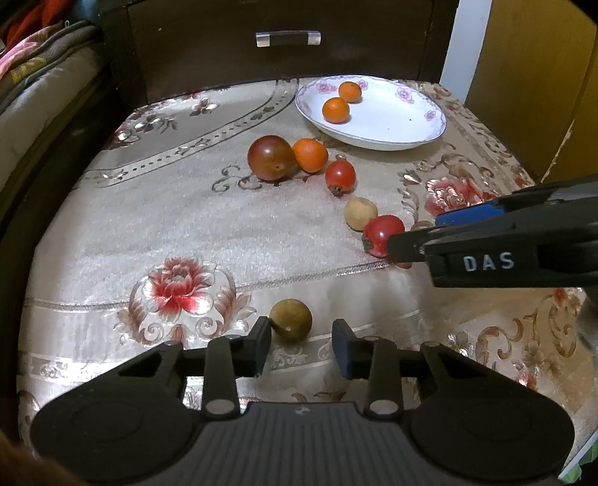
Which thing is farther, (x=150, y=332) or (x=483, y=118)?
(x=483, y=118)

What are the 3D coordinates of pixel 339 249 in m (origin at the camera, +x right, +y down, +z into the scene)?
(0.029, -0.008, 0.212)

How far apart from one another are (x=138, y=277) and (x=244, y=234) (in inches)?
3.64

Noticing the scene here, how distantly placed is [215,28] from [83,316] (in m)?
0.382

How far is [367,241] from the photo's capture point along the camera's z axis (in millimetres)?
198

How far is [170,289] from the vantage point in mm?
187

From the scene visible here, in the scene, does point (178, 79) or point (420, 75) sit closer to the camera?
point (178, 79)

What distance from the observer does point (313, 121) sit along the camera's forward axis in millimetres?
258

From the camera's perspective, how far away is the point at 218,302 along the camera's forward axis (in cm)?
18.4

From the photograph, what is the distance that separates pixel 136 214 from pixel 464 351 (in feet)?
0.968

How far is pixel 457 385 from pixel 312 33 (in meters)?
0.417

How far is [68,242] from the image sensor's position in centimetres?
19.3

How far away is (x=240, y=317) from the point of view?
0.589ft

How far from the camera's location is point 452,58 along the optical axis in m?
0.650

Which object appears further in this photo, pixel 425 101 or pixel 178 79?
pixel 178 79

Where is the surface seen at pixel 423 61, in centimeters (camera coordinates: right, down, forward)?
(20.6, -33.1, 34.6)

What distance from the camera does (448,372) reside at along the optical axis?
0.254ft
